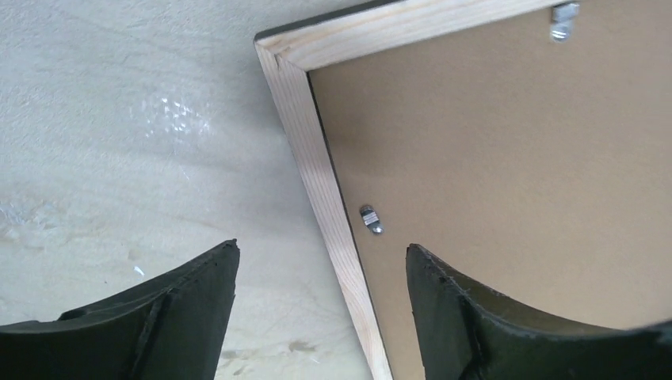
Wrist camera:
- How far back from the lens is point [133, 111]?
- Looks like 6.0 inches.
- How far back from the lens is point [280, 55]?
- Looks like 5.6 inches.
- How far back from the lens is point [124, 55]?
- Looks like 5.5 inches.
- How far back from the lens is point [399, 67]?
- Looks like 6.0 inches.
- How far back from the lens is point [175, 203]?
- Looks like 7.2 inches.
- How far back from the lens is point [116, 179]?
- Looks like 6.7 inches.
